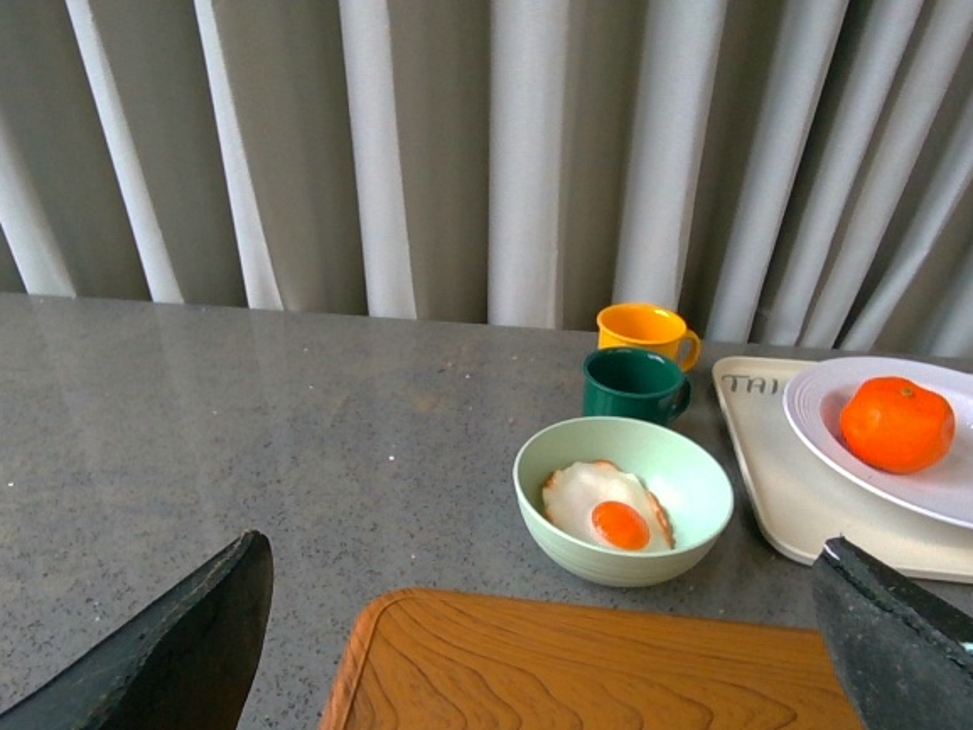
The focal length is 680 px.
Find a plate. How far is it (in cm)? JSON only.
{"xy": [970, 489], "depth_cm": 48.5}
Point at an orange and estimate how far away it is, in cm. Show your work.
Pixel: (899, 425)
Opposite edges: (876, 468), (918, 385)
Apparent size = √((918 - 876)² + (468 - 385)²) = 93 px
True size ≈ 6.7 cm
Depth = focal length × true size / apparent size = 680 × 6.7 / 93 = 49.0 cm
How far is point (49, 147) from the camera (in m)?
0.68
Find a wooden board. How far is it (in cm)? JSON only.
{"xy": [474, 700], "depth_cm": 32.6}
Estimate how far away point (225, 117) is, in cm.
59.4
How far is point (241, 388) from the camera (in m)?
0.60
